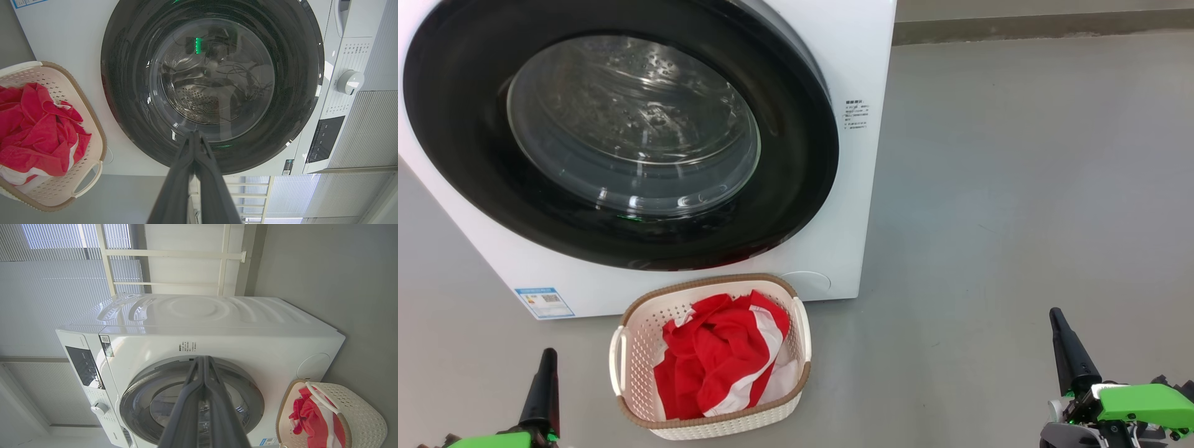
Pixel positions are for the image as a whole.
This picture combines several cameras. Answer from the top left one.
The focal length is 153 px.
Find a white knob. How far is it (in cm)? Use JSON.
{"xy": [350, 82], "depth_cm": 29.6}
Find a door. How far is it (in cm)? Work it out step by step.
Position in the image: (130, 93)
Edges: (107, 87), (316, 87)
Size in pixels = 316 − 107 = 209 px
True size ≈ 41.8 cm
Depth = focal length × true size ÷ size in pixels = 153 × 41.8 ÷ 209 = 30.6 cm
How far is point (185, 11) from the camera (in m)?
0.263
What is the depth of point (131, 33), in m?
0.267
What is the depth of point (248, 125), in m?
0.366
